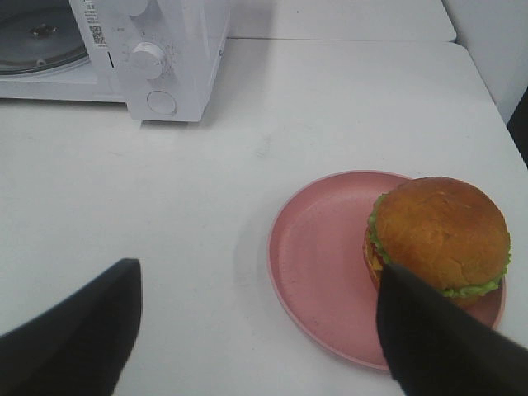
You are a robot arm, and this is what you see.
For alignment with the microwave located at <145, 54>, how much vertical motion in the tool frame does the gripper need? I need it in millimeters. Answer in JSON. Use signs: + is up.
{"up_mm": 43}
What's the lateral misalignment of the pink plate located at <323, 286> relative to the jaws? I need it in millimeters. Answer in JSON. Use signs: + is right.
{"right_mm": 57}
Relative distance to fingertips: is the round button located at <162, 103> or the burger closer? Answer in JSON.
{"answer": "burger"}
Sideways move to line up with the microwave, please. I need it in millimeters. Answer in JSON. Positive means right.
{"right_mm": -120}
Is the microwave still farther away than 600 millimetres along the line the tool tip is pointing? Answer in JSON.
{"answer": false}
So how far away from us is the pink plate in this picture? I need it in millimeters. Answer in JSON.
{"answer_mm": 367}
